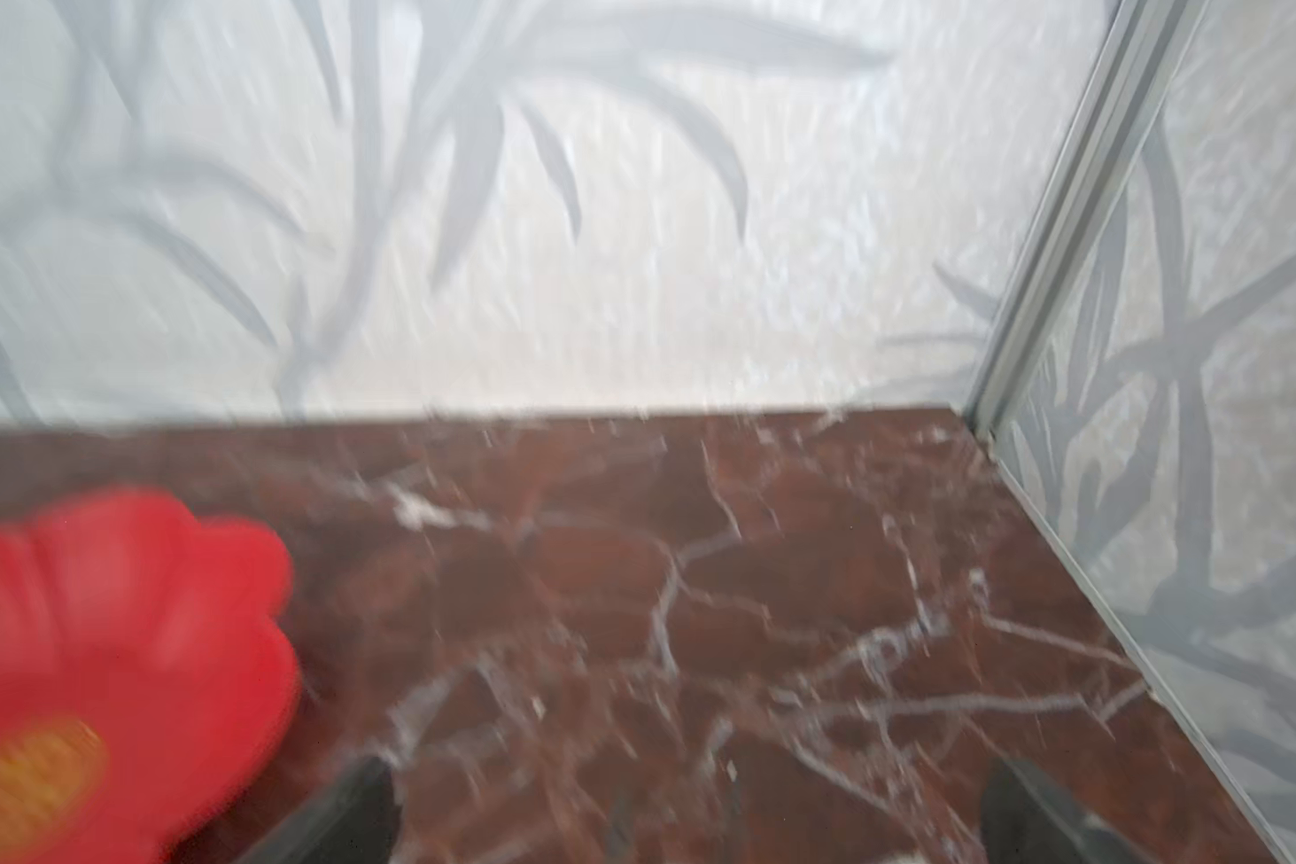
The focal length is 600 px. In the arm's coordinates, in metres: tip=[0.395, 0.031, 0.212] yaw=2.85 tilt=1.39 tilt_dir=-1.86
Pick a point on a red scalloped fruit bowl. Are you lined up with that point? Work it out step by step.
Red scalloped fruit bowl: at (75, 661)
Spot straight below the gripper: below the picture
Error right in the picture ≈ -0.314 m
Error up in the picture ≈ 0.146 m
Picture right, in the arm's axes = (cos(yaw), sin(yaw)) = (cos(2.85), sin(2.85)) = (-0.958, 0.287)
Picture up, in the arm's axes = (-sin(yaw), cos(yaw)) = (-0.287, -0.958)
Move = error right · picture right + error up · picture up = -0.314 · (-0.958, 0.287) + 0.146 · (-0.287, -0.958) = (0.259, -0.230) m
Target = tip + move = (0.395, 0.031) + (0.259, -0.230) = (0.654, -0.199) m
Length of the move = √(0.259² + (-0.230)²) = 0.346 m
Lined up (within 0.02 m)? 0.346 ≥ 0.02, so no
